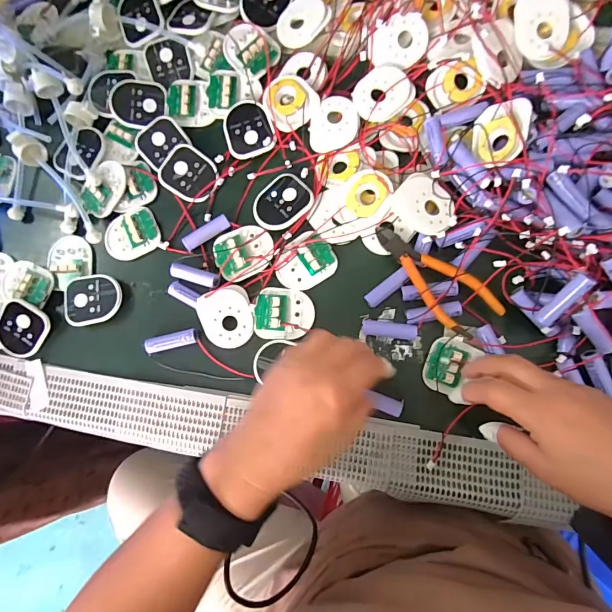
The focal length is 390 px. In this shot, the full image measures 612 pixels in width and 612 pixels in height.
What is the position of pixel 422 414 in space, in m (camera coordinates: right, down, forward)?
(0.157, 0.146, 0.528)

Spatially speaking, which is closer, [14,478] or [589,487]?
[589,487]

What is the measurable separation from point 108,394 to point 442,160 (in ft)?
1.295

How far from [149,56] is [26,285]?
0.905 ft

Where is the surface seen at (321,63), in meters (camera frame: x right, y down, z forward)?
(0.016, -0.249, 0.400)

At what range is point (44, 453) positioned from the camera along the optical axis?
0.632 m

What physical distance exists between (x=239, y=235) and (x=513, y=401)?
27.7 cm

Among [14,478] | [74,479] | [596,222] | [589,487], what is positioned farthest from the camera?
[74,479]

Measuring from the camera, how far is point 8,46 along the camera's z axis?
40.6cm

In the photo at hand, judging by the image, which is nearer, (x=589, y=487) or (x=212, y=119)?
(x=589, y=487)

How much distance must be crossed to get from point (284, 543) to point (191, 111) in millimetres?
510

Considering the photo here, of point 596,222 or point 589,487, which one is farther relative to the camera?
point 596,222

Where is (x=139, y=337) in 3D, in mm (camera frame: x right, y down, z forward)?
(-167, 31, 392)

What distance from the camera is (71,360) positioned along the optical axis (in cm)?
39.8

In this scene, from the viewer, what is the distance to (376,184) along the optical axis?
1.193 feet

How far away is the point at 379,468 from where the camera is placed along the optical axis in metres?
0.350

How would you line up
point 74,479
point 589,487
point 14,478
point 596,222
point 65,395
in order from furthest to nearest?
1. point 74,479
2. point 14,478
3. point 65,395
4. point 596,222
5. point 589,487

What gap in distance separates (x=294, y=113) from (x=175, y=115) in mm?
131

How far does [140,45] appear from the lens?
16.71 inches

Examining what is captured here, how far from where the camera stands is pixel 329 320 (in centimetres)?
37.9

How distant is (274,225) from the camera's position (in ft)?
1.250

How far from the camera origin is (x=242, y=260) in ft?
1.251

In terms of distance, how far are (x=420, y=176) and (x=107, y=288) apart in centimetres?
32.3
